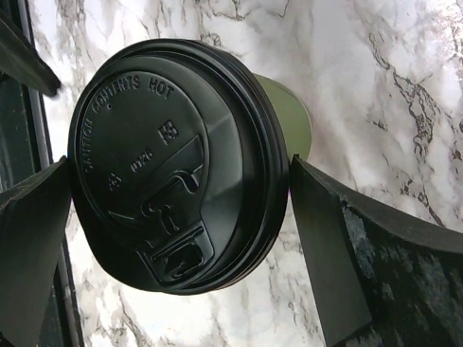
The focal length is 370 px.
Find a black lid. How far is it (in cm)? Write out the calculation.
Location: (178, 153)
Endpoints: (165, 39), (192, 293)
Apparent span = sqrt((192 - 165)**2 + (293 - 39)**2) = 255 px
Real span ~ 8.5 cm
Distance from the camera = focal length * real span / apparent span = 370 * 8.5 / 255 = 12.3 cm
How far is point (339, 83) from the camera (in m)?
0.205
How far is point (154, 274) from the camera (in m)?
0.122
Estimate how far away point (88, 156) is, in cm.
13.9
